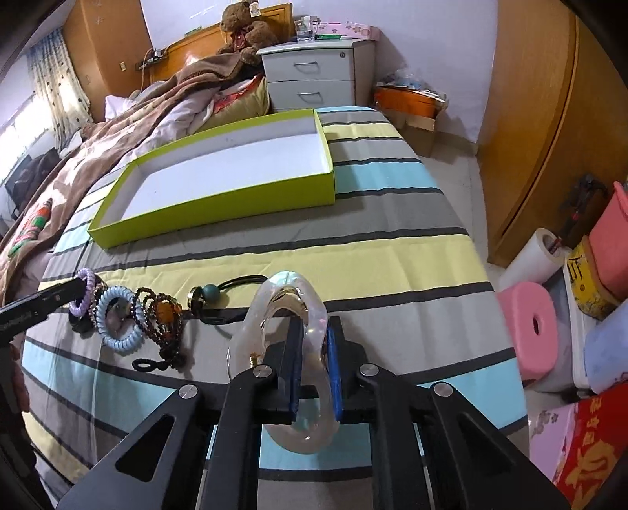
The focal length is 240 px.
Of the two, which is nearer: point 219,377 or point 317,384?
point 317,384

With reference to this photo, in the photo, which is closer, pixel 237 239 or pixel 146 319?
pixel 146 319

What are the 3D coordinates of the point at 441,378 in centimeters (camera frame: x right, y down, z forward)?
(7.6, 6.8, 11.7)

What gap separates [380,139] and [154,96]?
1.385 metres

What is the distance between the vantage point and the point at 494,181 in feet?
2.348

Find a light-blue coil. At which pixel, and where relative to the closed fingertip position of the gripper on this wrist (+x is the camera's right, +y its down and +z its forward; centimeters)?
(130,340), offset (-14.2, 2.3, 1.1)

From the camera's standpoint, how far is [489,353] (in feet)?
0.385

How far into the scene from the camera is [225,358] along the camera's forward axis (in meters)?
0.138

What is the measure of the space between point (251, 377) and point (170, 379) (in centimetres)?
10.5

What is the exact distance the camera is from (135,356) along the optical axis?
0.140 meters

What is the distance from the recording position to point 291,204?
197 millimetres

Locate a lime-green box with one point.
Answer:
(212,212)

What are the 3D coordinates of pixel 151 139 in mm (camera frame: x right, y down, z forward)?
(-476, -367, 529)

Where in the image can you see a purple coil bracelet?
(90, 281)

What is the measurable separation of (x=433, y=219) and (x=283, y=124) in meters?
0.215

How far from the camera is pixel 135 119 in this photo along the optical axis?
32.03 inches

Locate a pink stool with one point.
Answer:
(529, 325)

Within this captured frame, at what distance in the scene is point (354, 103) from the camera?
0.806m

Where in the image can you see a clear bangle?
(283, 283)

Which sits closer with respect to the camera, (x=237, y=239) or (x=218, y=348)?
(x=218, y=348)

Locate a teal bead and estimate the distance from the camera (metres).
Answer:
[207, 292], 0.154 metres

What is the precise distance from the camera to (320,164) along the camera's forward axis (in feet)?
0.780

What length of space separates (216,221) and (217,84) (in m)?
0.967
